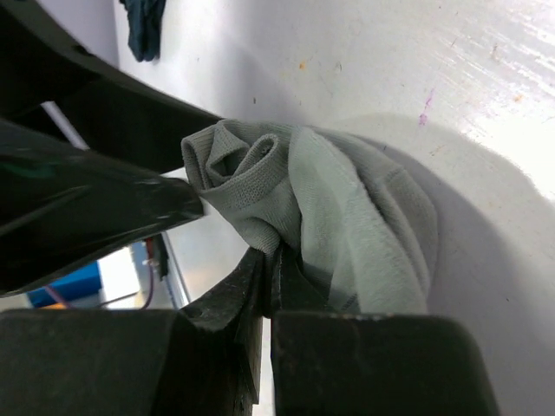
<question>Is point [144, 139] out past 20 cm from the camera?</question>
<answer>no</answer>
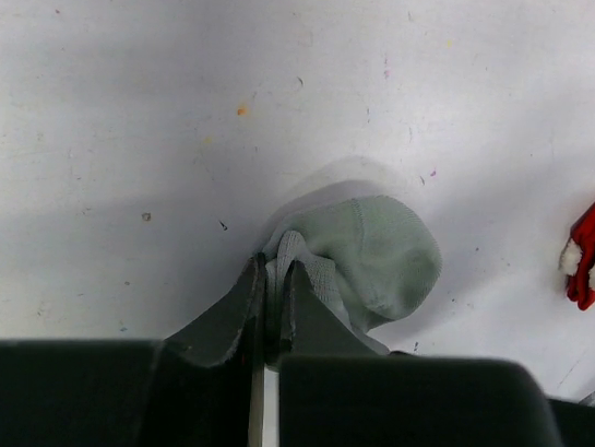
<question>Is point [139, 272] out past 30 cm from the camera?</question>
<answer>no</answer>
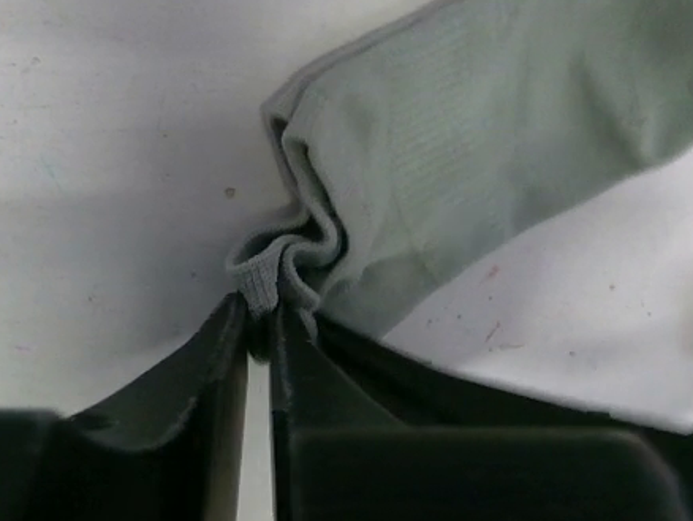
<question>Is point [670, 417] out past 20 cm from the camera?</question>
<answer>yes</answer>
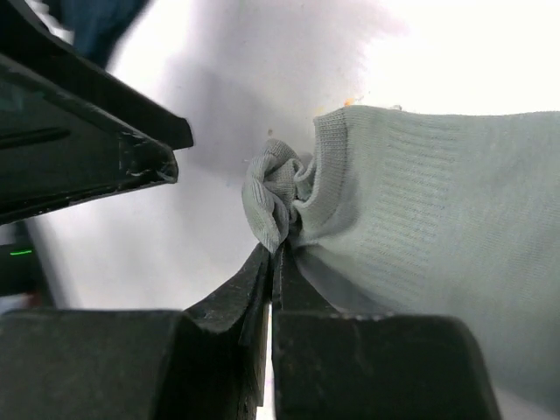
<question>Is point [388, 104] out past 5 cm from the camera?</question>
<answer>yes</answer>
